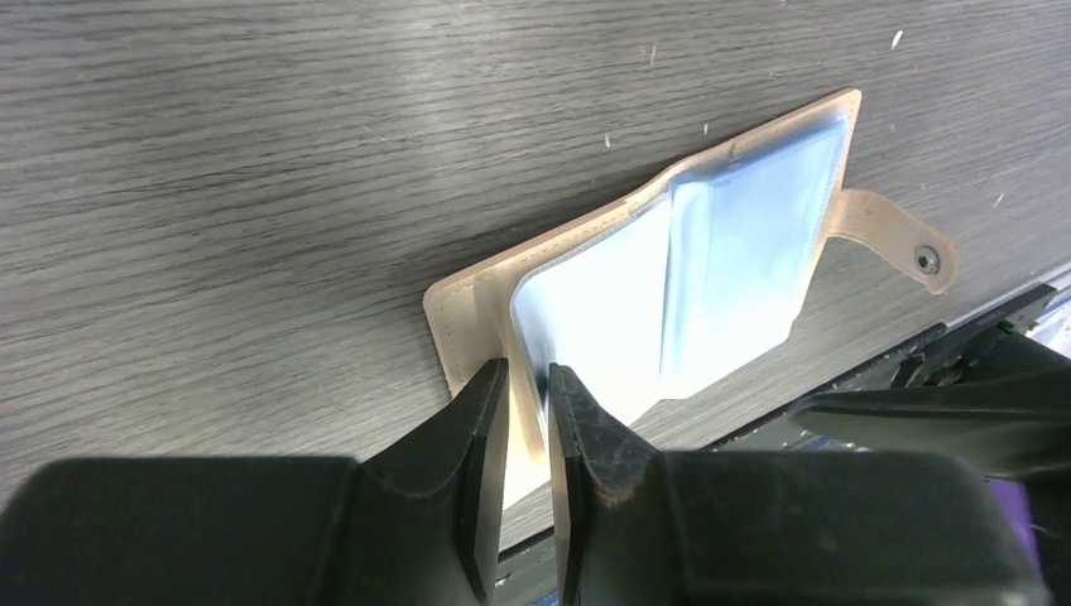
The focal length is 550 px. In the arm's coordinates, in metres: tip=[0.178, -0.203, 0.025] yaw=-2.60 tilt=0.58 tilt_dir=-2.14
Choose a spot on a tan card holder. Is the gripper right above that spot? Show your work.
Tan card holder: pixel (466, 299)
Spot straight below the gripper: (515, 361)
Gap right in the image ~ -0.010 m
Gap up in the image ~ 0.020 m
Image right, in the arm's axes = (cos(yaw), sin(yaw)) = (cos(-2.60), sin(-2.60)) = (-0.857, -0.516)
Image up, in the arm's axes = (-sin(yaw), cos(yaw)) = (0.516, -0.857)
Move = gap right * image right + gap up * image up = -0.010 * (-0.857, -0.516) + 0.020 * (0.516, -0.857) = (0.019, -0.012) m
Goal = tip + move = (0.178, -0.203) + (0.019, -0.012) = (0.197, -0.215) m
Distance to move = sqrt(0.019**2 + (-0.012)**2) = 0.022 m
Lined up (within 0.02 m)? 0.022 >= 0.02, so no
